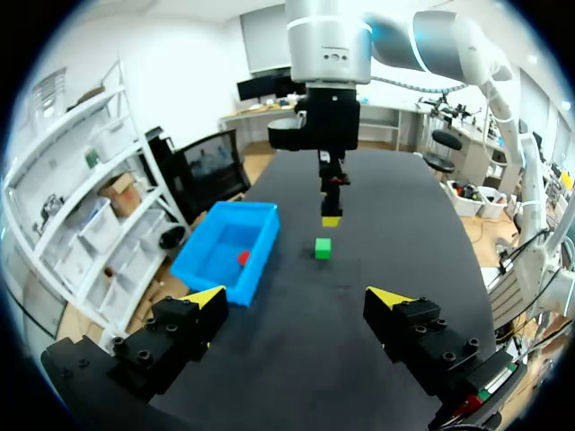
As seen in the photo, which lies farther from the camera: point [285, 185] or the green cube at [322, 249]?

point [285, 185]

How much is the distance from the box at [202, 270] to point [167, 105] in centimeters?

approx. 206.4 cm

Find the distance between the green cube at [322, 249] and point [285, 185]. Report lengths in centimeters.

approx. 31.9 cm

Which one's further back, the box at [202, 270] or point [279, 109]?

point [279, 109]

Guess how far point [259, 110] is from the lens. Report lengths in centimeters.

approx. 225.9 cm

